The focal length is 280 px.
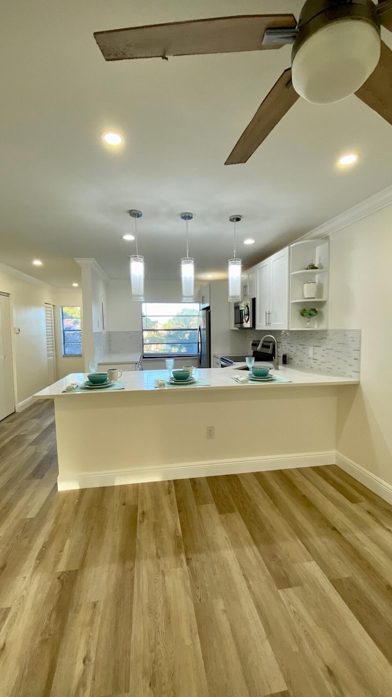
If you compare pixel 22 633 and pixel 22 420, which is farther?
pixel 22 420

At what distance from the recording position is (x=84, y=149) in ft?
5.08

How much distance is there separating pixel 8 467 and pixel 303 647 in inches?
108

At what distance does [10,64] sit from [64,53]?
23 cm

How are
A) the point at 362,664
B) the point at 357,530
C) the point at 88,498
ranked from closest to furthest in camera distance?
1. the point at 362,664
2. the point at 357,530
3. the point at 88,498

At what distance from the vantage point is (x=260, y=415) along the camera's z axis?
2561 mm

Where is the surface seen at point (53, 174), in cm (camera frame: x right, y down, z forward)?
(-90, -110, 179)

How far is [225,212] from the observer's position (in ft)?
7.91

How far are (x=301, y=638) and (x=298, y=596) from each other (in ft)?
0.62

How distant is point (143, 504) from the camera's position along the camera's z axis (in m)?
2.11

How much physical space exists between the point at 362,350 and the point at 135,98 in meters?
2.30

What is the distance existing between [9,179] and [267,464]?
117 inches

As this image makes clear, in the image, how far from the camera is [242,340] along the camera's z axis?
4969mm

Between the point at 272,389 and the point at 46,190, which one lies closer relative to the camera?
the point at 46,190

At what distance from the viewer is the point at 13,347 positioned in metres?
4.55

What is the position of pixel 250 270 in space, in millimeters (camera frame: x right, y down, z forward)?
(821, -1169, 4223)

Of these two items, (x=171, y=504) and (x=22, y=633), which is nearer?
(x=22, y=633)

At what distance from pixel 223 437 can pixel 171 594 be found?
1261mm

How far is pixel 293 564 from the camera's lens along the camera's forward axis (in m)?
1.56

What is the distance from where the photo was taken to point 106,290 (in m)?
5.55

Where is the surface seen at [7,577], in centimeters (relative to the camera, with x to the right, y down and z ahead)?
(-100, 121, 149)

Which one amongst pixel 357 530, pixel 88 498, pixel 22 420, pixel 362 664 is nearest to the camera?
pixel 362 664

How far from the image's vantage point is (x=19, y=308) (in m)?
4.77
